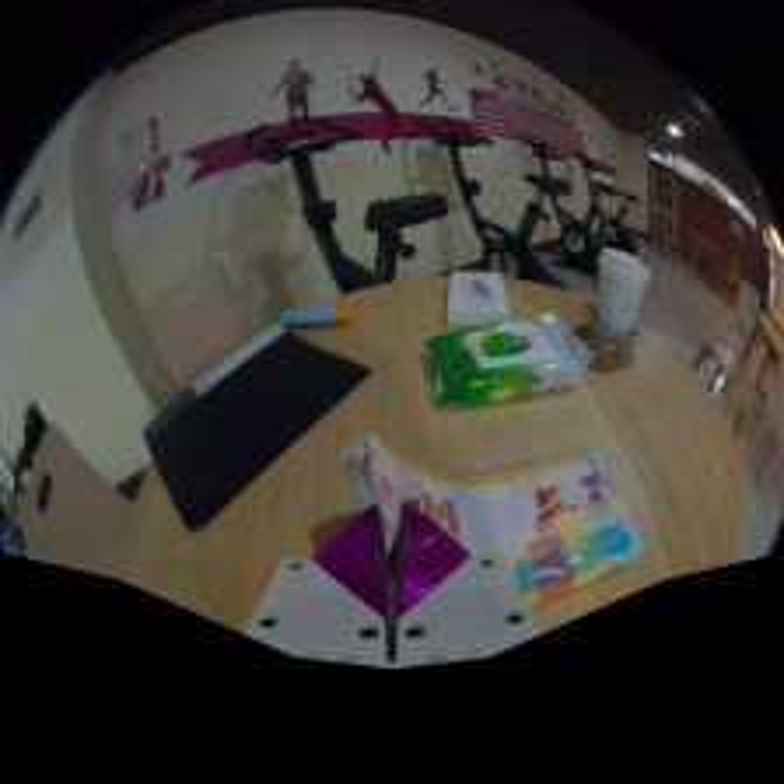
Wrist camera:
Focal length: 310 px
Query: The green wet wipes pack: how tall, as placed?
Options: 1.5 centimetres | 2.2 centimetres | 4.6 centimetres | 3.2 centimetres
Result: 4.6 centimetres
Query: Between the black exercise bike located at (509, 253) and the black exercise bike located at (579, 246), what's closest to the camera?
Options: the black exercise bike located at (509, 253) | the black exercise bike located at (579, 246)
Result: the black exercise bike located at (509, 253)
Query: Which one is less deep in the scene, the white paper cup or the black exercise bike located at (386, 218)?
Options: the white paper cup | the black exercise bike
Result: the white paper cup
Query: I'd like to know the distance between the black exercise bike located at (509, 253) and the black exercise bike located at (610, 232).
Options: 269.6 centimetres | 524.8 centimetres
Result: 269.6 centimetres
